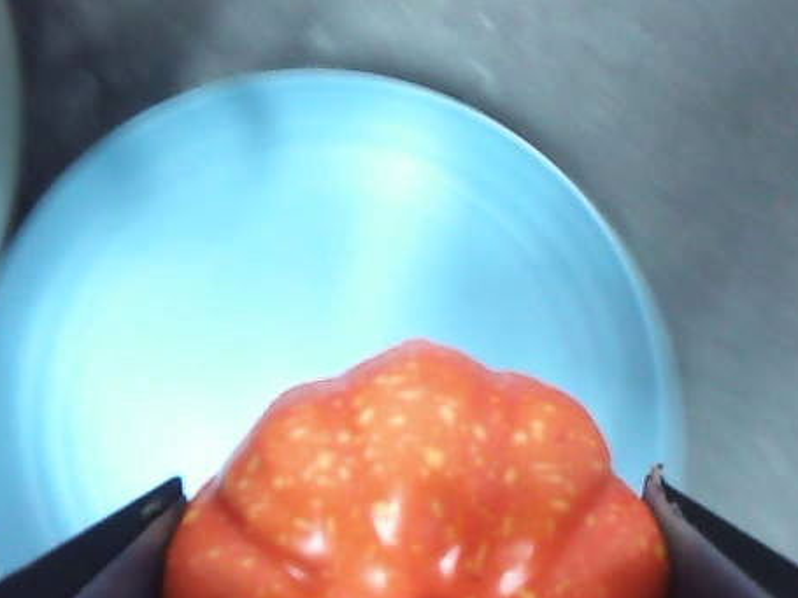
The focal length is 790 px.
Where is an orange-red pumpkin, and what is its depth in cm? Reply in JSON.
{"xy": [416, 562], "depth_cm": 9.6}
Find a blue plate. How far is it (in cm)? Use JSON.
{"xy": [279, 262], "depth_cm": 25.3}
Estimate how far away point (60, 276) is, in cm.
23.7
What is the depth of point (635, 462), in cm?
24.3
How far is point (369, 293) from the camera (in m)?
0.254
